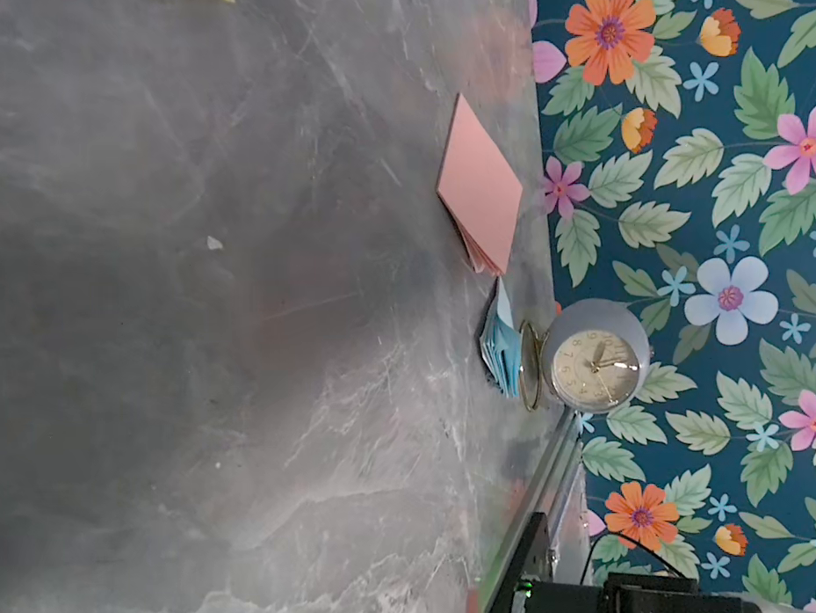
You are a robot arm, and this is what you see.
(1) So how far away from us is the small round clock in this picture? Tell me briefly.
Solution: 0.474 meters or so.
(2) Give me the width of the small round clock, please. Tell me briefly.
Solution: 0.086 meters wide.
